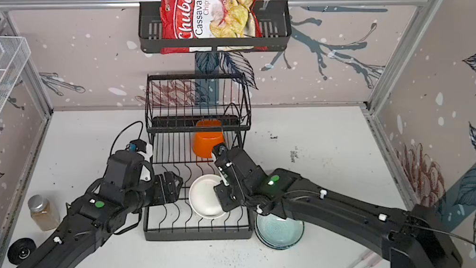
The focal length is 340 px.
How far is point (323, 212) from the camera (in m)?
0.54
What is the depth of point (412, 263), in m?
0.44
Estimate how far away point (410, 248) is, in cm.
44.4
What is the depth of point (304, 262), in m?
0.89
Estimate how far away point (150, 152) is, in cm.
76.2
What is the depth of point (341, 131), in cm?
117.5
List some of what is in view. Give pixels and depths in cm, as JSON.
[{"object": "red cassava chips bag", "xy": [195, 18], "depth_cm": 88.5}, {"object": "small jar with brown contents", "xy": [44, 213], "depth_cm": 87.8}]
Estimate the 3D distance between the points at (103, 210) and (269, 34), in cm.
65.8
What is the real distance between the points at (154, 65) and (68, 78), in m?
0.30
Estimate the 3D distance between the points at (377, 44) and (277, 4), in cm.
38.4
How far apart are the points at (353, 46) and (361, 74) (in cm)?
13.2
